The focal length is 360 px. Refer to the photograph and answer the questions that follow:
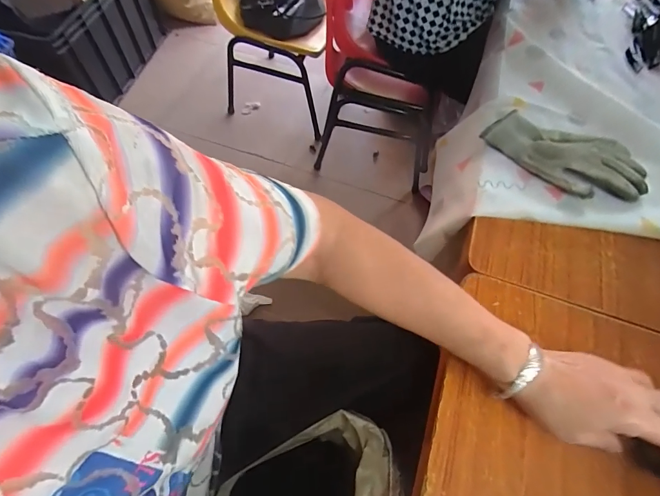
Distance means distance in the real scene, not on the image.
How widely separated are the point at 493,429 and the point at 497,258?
0.189m

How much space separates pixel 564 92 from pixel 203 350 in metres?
0.635

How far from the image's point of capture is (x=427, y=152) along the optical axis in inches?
42.20

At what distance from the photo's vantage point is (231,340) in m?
0.285

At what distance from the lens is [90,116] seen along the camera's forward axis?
6.59 inches

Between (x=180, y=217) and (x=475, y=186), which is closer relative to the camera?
(x=180, y=217)

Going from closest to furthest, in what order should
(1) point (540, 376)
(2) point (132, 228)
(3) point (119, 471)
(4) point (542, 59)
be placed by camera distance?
1. (2) point (132, 228)
2. (3) point (119, 471)
3. (1) point (540, 376)
4. (4) point (542, 59)

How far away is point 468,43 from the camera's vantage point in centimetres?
78.8

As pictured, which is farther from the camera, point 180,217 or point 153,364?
point 153,364

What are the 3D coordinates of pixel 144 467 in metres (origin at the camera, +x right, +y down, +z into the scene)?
(-0.124, 0.147, 0.245)

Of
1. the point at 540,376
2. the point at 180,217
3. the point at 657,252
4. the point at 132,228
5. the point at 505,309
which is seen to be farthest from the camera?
the point at 657,252

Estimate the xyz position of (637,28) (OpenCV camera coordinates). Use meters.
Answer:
(0.579, -0.415, 0.665)

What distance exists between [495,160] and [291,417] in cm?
43.8

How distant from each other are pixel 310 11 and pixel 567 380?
3.728 ft

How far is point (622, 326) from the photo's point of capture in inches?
15.70

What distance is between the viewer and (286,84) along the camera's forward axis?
1.143 metres

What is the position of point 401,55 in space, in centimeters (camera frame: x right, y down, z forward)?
(16.6, -44.5, 82.8)

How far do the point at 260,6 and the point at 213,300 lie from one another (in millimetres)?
1071

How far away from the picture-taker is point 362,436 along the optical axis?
458mm

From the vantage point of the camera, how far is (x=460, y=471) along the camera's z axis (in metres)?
0.329

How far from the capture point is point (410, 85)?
2.980 feet

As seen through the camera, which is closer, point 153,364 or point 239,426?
point 153,364

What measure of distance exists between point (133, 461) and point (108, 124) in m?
0.213
